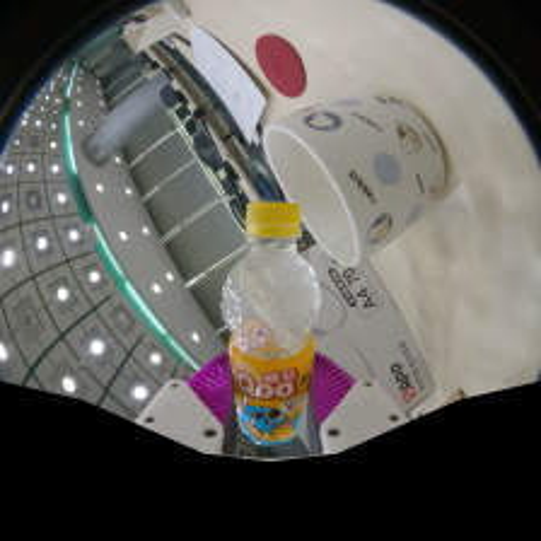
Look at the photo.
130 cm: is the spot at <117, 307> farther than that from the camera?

Yes.

